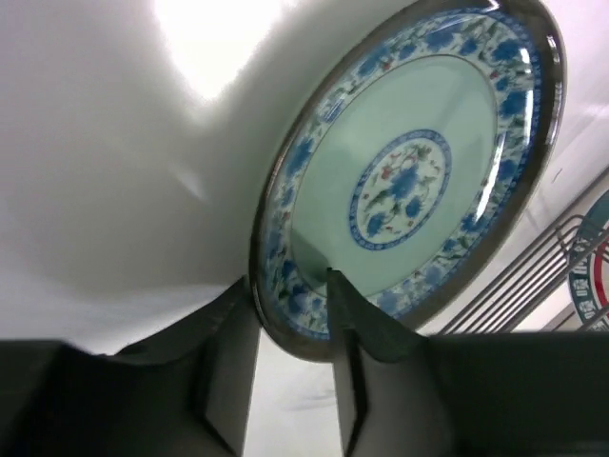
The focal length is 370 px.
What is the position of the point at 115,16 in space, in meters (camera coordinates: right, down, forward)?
(-0.038, -0.042, 0.073)

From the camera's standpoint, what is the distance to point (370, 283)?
0.186 metres

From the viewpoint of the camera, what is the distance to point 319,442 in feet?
1.157

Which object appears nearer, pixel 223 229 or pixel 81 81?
pixel 81 81

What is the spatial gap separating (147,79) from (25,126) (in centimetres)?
2.6

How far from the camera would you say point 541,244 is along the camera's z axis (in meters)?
0.322

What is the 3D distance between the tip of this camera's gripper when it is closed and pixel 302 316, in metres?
0.028

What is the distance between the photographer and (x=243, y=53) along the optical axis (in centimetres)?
9.1

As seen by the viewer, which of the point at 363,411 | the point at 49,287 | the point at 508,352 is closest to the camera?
the point at 508,352

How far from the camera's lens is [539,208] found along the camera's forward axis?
0.882ft

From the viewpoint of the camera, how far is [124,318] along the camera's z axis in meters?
0.122

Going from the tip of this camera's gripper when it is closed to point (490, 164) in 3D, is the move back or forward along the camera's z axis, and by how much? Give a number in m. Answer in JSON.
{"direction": "forward", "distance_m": 0.034}

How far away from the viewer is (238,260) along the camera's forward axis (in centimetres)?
13.5

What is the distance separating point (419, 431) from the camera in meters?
0.038

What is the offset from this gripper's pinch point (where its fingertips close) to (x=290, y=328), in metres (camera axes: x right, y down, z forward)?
(-0.001, 0.025, 0.015)

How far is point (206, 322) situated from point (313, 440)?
30.2 cm

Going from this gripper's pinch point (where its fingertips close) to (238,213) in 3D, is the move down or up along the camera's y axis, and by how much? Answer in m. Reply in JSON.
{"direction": "up", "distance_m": 0.023}

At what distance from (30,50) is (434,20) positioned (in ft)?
0.348

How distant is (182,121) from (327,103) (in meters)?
0.046

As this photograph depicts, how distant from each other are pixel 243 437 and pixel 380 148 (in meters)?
0.107

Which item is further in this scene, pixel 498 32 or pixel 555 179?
pixel 555 179

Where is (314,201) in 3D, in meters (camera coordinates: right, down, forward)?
(0.002, -0.010, 0.140)

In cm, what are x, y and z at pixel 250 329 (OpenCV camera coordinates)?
(-1.8, 3.2, 11.7)

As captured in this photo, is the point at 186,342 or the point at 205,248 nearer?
the point at 186,342

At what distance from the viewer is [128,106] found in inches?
3.31

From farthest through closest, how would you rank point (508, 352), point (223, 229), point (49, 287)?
point (223, 229) → point (49, 287) → point (508, 352)

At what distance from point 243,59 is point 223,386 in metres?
0.076
